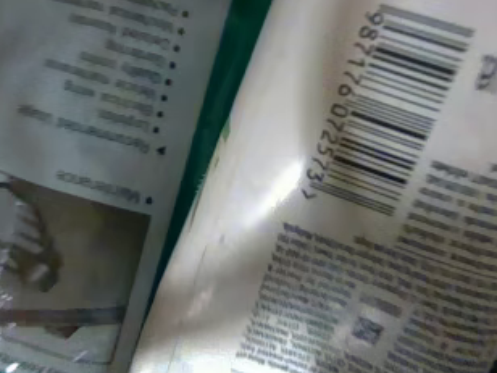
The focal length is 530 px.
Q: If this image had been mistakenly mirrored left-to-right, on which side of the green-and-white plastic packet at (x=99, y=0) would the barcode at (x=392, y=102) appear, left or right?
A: left
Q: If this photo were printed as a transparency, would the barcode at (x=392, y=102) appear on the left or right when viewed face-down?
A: left
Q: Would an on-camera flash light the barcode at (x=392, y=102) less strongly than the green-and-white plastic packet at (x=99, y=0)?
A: no
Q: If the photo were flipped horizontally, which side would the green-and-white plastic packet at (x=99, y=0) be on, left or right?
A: right
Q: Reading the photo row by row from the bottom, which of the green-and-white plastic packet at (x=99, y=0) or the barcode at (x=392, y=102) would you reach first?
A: the barcode
